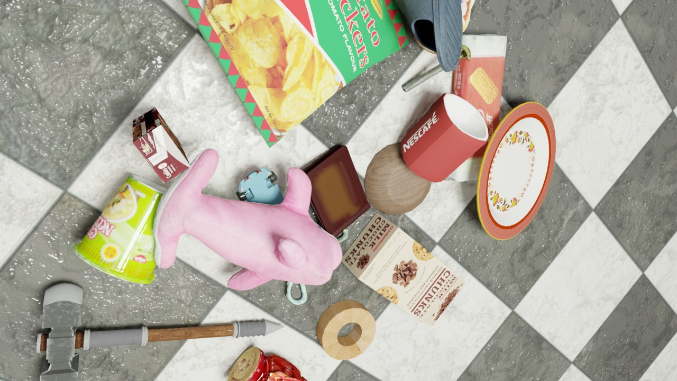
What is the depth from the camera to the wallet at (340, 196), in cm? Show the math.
Edges: (320, 155), (349, 225)
Actual span across the view: about 10.9 cm
Apparent span = sqrt((349 - 320)^2 + (225 - 155)^2) = 76 px
Focal length: about 490 px
Distance from the camera = focal length * actual span / apparent span = 490 * 10.9 / 76 = 70.3 cm
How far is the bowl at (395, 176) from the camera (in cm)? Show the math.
Edges: (374, 155), (415, 207)
Actual span across the view: about 10.2 cm
Apparent span = sqrt((415 - 374)^2 + (207 - 155)^2) = 66 px
Distance from the camera = focal length * actual span / apparent span = 490 * 10.2 / 66 = 75.7 cm
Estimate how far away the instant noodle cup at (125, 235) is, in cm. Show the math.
Edges: (147, 181), (110, 275)
Actual span across the view: about 12.2 cm
Apparent span = sqrt((147 - 110)^2 + (275 - 181)^2) = 101 px
Distance from the camera = focal length * actual span / apparent span = 490 * 12.2 / 101 = 59.2 cm
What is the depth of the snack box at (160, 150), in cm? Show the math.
Edges: (138, 117), (179, 174)
Actual span across the view: about 7.9 cm
Apparent span = sqrt((179 - 138)^2 + (174 - 117)^2) = 70 px
Distance from the camera = focal length * actual span / apparent span = 490 * 7.9 / 70 = 55.3 cm
